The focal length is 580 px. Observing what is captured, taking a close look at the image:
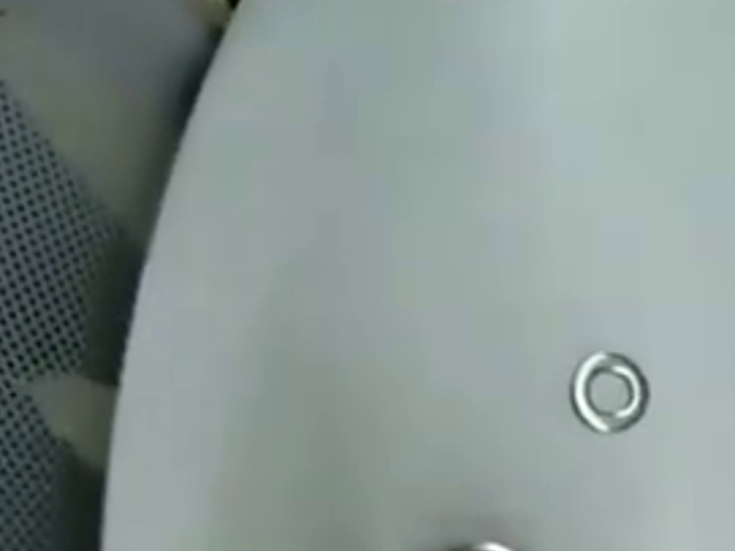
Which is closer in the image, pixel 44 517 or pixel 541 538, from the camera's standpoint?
pixel 541 538

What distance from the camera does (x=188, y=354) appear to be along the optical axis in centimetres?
14.8

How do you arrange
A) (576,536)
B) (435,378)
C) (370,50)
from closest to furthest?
(576,536), (435,378), (370,50)

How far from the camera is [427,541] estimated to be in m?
0.118

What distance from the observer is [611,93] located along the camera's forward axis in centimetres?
16.4

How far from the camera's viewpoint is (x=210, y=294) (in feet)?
0.506

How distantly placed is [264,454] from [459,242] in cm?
7.3

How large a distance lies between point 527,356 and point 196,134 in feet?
0.410

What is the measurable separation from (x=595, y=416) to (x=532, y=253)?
0.147 ft

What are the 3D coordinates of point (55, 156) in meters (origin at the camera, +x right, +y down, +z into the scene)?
(-0.098, -0.040, 0.160)

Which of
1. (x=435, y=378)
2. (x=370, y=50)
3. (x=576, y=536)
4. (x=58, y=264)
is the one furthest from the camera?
(x=370, y=50)

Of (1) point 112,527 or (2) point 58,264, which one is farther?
(2) point 58,264

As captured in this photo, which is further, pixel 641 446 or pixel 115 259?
pixel 115 259

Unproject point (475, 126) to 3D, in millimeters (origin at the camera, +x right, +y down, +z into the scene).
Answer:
(31, -45, 164)

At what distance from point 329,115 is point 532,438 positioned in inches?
4.41

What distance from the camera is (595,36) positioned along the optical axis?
0.578ft

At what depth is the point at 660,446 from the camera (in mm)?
118

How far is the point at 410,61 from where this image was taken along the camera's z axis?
0.591 feet

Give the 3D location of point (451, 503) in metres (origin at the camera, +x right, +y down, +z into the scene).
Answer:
(0.018, 0.051, 0.121)

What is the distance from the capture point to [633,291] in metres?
0.136

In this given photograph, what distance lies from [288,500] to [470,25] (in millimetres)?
159

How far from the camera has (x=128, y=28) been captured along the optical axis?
0.597ft

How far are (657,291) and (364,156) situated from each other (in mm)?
89
